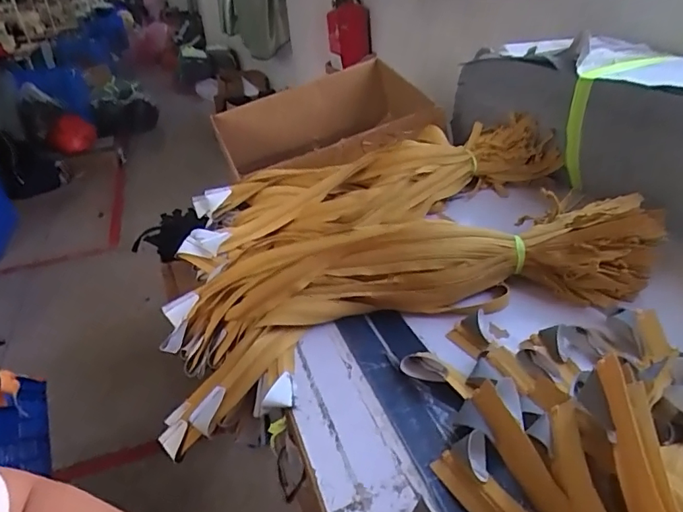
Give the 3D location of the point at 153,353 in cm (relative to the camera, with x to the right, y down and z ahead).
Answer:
(-70.9, 36.7, 188.4)

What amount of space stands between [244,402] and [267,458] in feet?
2.90

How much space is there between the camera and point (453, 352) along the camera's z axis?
0.58m

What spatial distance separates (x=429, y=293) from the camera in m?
0.62

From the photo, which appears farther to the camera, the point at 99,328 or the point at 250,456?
the point at 99,328

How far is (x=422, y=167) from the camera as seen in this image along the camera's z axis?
89.0 cm

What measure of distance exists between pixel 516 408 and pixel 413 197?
19.13 inches

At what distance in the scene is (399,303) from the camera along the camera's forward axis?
63.0cm

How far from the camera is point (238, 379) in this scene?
0.57 meters

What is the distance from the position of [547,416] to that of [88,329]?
1.94 metres

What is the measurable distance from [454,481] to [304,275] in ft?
1.01

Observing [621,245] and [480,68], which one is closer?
[621,245]

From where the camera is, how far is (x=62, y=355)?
6.145 feet

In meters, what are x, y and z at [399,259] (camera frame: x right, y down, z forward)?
(0.075, 0.005, 0.638)

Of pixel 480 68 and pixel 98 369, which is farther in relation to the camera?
pixel 98 369

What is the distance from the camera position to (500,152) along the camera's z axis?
980 mm

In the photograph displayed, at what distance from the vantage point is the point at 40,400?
3.575 ft

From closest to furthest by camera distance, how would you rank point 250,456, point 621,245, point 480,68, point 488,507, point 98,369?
point 488,507, point 621,245, point 480,68, point 250,456, point 98,369

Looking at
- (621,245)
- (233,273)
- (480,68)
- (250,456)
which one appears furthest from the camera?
(250,456)

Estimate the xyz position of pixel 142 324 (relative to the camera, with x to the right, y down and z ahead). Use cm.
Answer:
(-78.6, 27.1, 196.4)

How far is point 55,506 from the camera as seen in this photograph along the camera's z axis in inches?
12.53

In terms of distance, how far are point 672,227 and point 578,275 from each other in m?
0.30

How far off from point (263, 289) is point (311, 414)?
21.7cm
